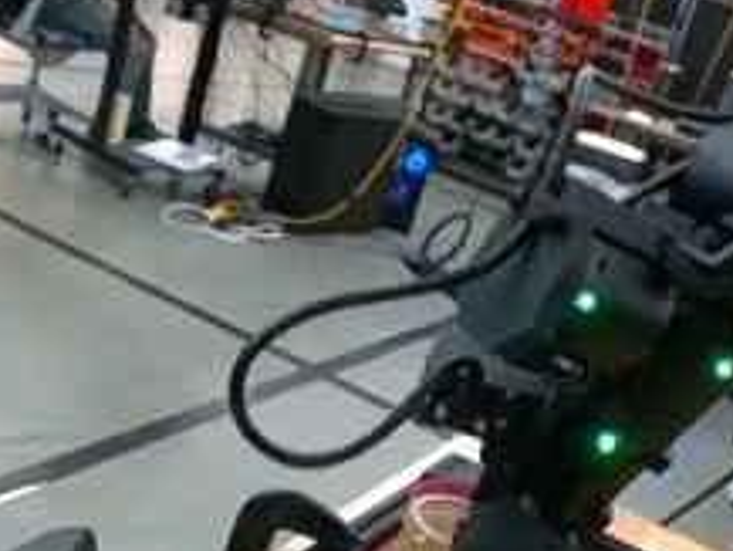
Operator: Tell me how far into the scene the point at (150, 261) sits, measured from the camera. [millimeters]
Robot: approx. 3729 mm
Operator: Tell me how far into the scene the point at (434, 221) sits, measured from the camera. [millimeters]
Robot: approx. 5152 mm
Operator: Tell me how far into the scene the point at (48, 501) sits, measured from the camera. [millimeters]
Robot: approx. 2176 mm
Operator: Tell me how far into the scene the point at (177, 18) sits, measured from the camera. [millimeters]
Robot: approx. 4778 mm
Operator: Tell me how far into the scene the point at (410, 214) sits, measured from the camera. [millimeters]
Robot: approx. 4897 mm
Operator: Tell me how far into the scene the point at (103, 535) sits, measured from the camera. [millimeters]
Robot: approx. 2124 mm
